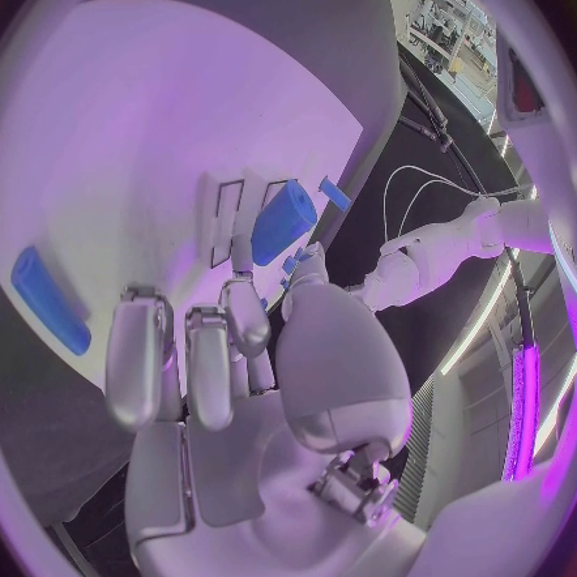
Q1. Which object lies further away from the lens, pixel (333, 195) or pixel (434, 285)?
A1. pixel (434, 285)

Q2. Looking at this photo, is pixel (377, 210) or pixel (265, 120) farther from where the picture was taken?
A2. pixel (377, 210)

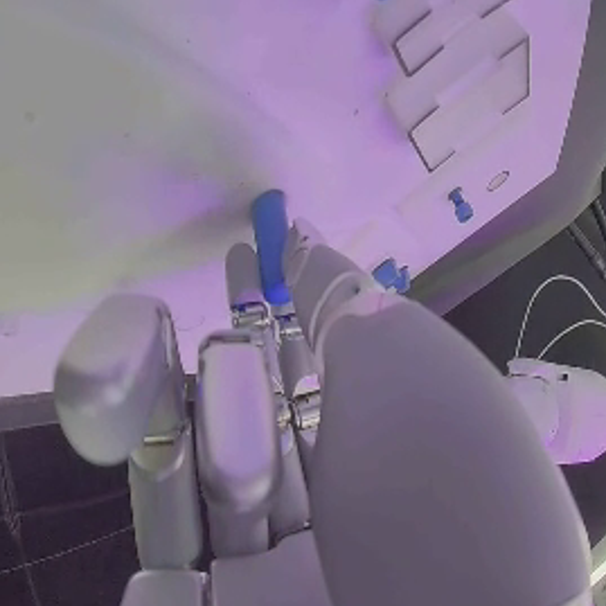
Q3. Which object lies further away from the lens, pixel (553, 345) or pixel (129, 91)?
A3. pixel (553, 345)

Q4. Looking at this photo, is pixel (593, 321) or pixel (321, 203) farther from where the picture was taken?
A4. pixel (593, 321)

